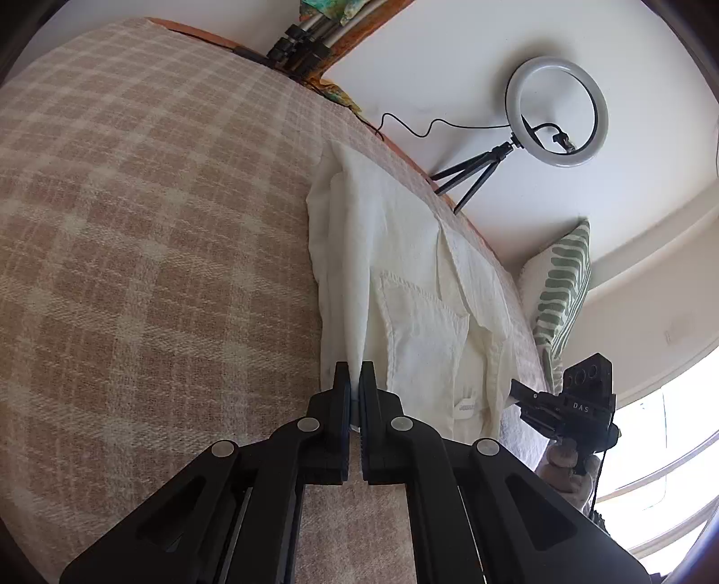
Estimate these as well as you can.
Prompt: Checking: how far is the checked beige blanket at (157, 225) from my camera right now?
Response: 4.2in.

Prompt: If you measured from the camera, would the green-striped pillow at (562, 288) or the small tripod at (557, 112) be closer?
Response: The small tripod.

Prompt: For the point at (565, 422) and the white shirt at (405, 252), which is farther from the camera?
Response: The point at (565, 422).

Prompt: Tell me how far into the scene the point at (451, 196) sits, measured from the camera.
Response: 25.6in.

